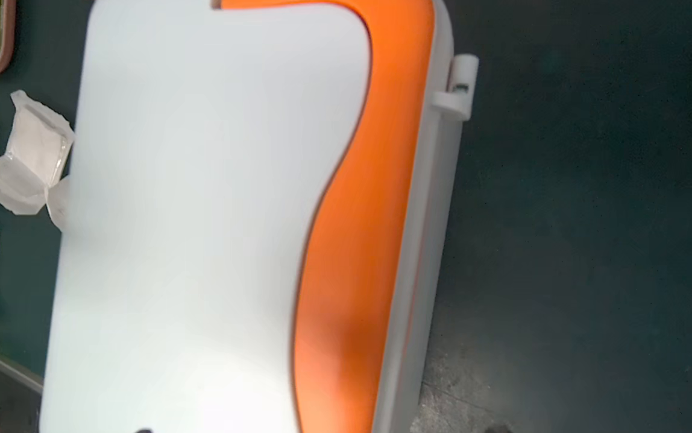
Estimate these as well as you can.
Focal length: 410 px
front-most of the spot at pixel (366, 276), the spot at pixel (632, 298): The spot at pixel (366, 276).
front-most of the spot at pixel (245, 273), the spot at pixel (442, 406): The spot at pixel (245, 273).
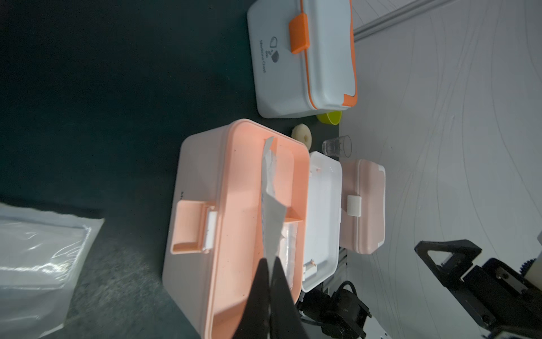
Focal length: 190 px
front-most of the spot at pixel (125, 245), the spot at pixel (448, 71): The spot at pixel (125, 245).
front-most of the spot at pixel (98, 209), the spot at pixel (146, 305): The spot at pixel (98, 209).
